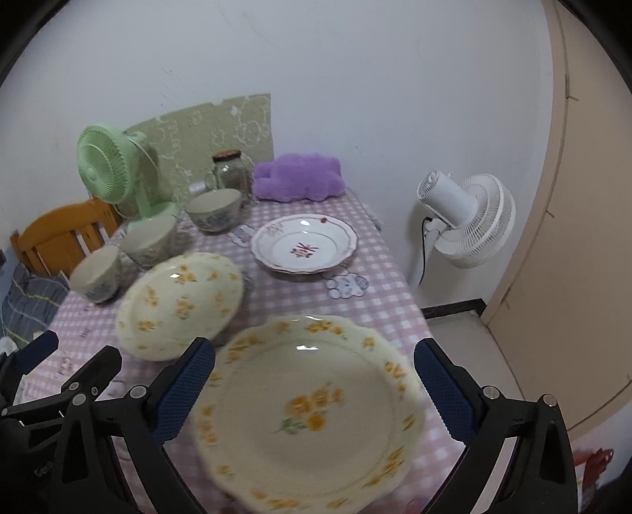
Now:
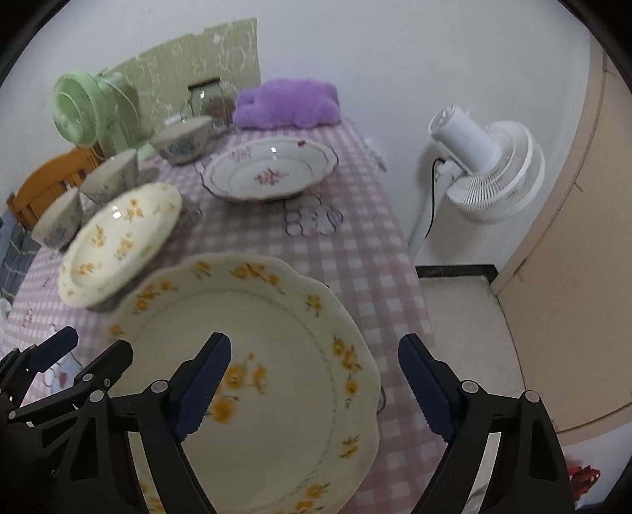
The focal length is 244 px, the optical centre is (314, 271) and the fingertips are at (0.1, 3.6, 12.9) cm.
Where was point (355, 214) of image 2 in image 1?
[376, 278]
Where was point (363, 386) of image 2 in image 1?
[409, 385]
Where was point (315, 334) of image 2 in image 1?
[371, 362]
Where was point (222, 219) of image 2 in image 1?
[273, 286]
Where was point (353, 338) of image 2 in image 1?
[398, 359]
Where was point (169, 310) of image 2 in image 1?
[257, 358]
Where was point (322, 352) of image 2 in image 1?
[378, 372]
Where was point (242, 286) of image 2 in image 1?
[314, 337]
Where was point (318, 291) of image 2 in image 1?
[371, 334]
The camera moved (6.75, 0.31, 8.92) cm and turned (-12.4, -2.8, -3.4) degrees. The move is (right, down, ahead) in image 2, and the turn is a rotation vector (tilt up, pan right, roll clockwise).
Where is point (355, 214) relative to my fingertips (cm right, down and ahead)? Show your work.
Match in image 1: (376, 278)
Lens distortion: small
Corrected for the turn = (376, 278) rotated by (12.4, 2.8, 3.4) degrees = (391, 229)
Disparity in x = 391 − 355 = 36 px
Pixels from centre = 391 − 314 = 77 px
Depth = (focal length × move right − pixels from centre × move ahead) / disparity = (244 × 6.75 − 77 × 8.92) / 36 = (1647 − 686.84) / 36 = 960.16 / 36 = 26.7 cm
Right of the camera ≈ 4.7 cm
Down from the camera ≈ -6.5 cm
Offset = (right, down, depth) − fingertips = (4.7, -6.5, 26.7) − (0.1, 3.6, 12.9) = (4.6, -10.1, 13.8) cm
Between the fingers? no
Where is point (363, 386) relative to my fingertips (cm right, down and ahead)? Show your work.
Match in image 1: (409, 385)
Lens distortion: too large to triangulate
Estimated depth ≈ 12.7 cm
Right of the camera ≈ 2.8 cm
Down from the camera ≈ 6.6 cm
Offset = (right, down, depth) − fingertips = (2.8, 6.6, 12.7) − (0.1, 3.6, 12.9) = (2.7, 3.0, -0.2) cm
Between the fingers? no
